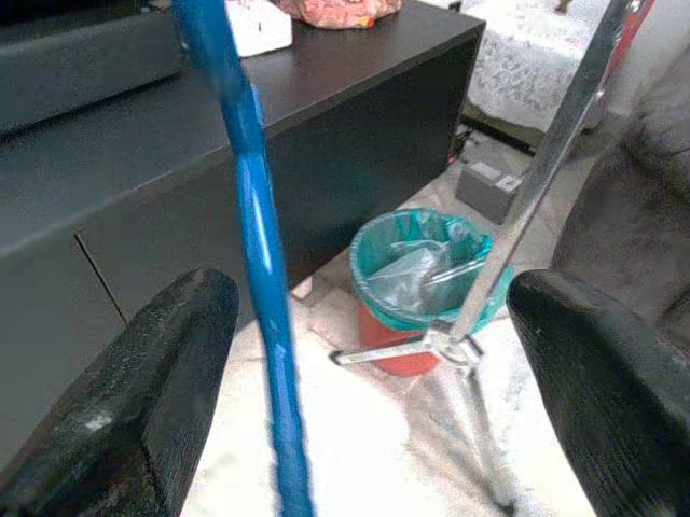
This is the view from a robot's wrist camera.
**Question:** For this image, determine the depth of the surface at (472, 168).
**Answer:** Roughly 1.185 m.

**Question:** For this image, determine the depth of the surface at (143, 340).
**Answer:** Roughly 0.068 m.

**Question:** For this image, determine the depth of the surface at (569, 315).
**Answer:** Roughly 0.080 m.

